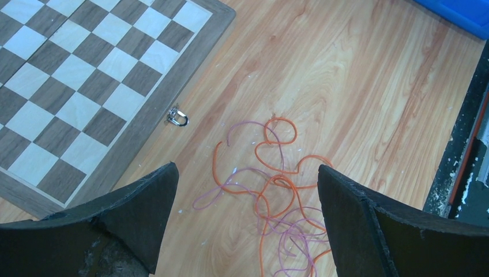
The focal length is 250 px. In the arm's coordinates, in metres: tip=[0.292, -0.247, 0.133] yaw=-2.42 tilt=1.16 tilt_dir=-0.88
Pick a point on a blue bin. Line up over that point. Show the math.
Blue bin: at (464, 11)
Going straight down, the gripper lands at: (237, 188)
Error right in the image ≈ 0.298 m
Error up in the image ≈ 0.234 m
Image right, in the arm's axes = (cos(yaw), sin(yaw)) = (cos(-2.42), sin(-2.42)) = (-0.751, -0.661)
Image up, in the arm's axes = (-sin(yaw), cos(yaw)) = (0.661, -0.751)
Move = error right · image right + error up · image up = 0.298 · (-0.751, -0.661) + 0.234 · (0.661, -0.751) = (-0.069, -0.373) m
Goal = tip + move = (0.292, -0.247) + (-0.069, -0.373) = (0.223, -0.620) m
Length of the move = √((-0.069)² + (-0.373)²) = 0.379 m
Lined up already (within 0.02 m)? 0.379 ≥ 0.02, so no
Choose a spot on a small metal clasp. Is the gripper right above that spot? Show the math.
Small metal clasp: at (175, 112)
Going straight down, the gripper lands at: (237, 188)
Error right in the image ≈ -0.069 m
Error up in the image ≈ 0.078 m
Image right, in the arm's axes = (cos(yaw), sin(yaw)) = (cos(-2.42), sin(-2.42)) = (-0.751, -0.661)
Image up, in the arm's axes = (-sin(yaw), cos(yaw)) = (0.661, -0.751)
Move = error right · image right + error up · image up = -0.069 · (-0.751, -0.661) + 0.078 · (0.661, -0.751) = (0.103, -0.013) m
Goal = tip + move = (0.292, -0.247) + (0.103, -0.013) = (0.395, -0.260) m
Length of the move = √(0.103² + (-0.013)²) = 0.104 m
Lined up (within 0.02 m)? 0.104 ≥ 0.02, so no
